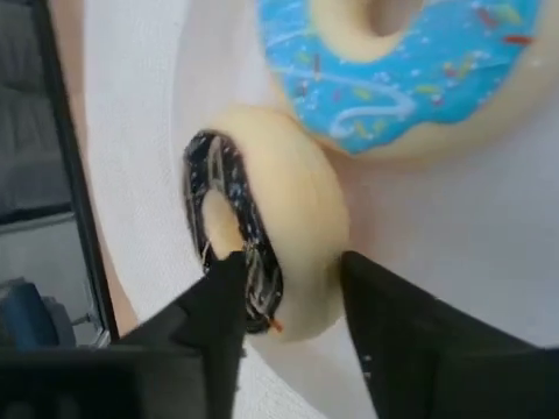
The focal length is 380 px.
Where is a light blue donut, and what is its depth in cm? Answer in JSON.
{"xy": [360, 100], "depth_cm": 8.9}
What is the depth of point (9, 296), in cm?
154.9
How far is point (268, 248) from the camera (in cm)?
10.4
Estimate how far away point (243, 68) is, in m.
0.148
